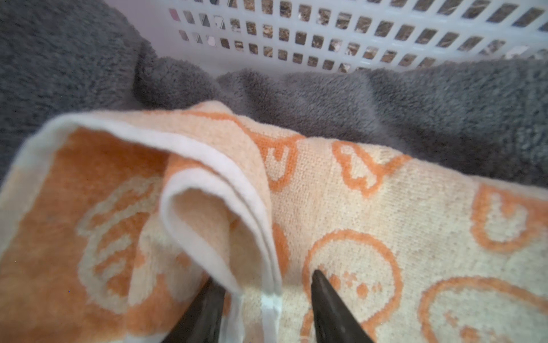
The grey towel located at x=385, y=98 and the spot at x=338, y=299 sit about 9.6 centimetres from each other.
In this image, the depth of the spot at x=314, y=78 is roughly 11.3 centimetres.
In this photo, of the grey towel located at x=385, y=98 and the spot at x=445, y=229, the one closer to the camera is the spot at x=445, y=229.
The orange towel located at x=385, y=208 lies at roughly 8.6 centimetres from the camera.
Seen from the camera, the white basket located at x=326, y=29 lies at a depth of 10.4 centimetres.
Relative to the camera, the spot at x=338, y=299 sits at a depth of 7.2 centimetres.
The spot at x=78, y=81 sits 7.6 centimetres from the camera.
